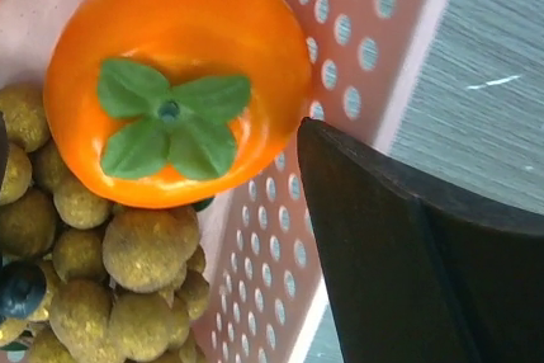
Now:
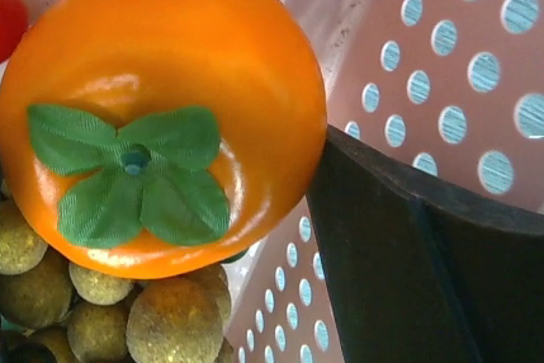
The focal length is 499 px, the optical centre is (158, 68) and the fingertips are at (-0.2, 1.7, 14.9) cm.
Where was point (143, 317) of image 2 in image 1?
[115, 234]
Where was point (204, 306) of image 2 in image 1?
[167, 223]
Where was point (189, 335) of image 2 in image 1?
[154, 245]
